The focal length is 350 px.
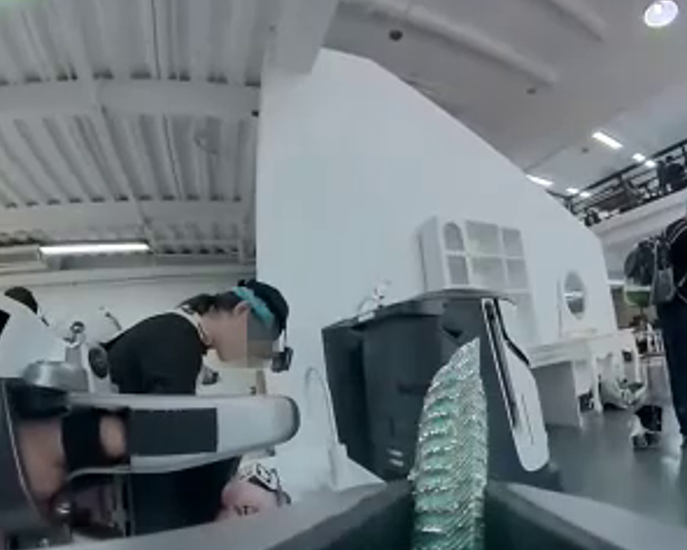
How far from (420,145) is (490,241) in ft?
3.44

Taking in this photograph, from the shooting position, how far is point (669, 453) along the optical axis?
3.970 ft

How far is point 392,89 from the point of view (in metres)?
3.08

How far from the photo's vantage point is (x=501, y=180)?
3235 mm

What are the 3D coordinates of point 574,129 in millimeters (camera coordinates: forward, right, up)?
(5281, 4015, 2833)

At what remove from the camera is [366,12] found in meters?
4.44

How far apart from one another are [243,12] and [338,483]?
82.13 inches

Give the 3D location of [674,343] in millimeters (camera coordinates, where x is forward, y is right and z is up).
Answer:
(1267, 1697, -338)

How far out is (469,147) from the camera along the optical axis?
3.22 metres

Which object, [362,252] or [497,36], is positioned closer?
[362,252]

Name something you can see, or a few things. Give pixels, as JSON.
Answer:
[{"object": "scrubber", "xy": [443, 513]}]

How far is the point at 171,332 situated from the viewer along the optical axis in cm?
77.9

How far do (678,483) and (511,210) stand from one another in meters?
2.75

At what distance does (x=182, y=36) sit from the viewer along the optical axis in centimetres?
173.0

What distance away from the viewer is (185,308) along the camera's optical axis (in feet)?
2.86

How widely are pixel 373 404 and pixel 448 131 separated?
2751mm

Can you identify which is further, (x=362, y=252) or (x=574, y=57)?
(x=574, y=57)
